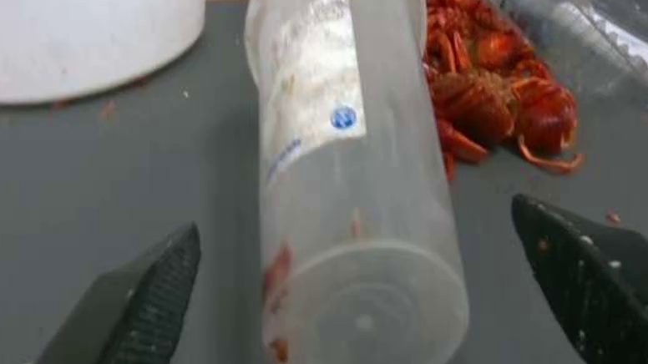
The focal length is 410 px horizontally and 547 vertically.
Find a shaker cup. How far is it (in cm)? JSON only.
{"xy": [353, 170], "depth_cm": 10.7}
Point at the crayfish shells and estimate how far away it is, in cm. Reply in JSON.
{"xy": [496, 95], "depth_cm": 21.4}
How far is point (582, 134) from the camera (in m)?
0.244
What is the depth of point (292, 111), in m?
0.127
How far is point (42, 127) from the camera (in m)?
0.244
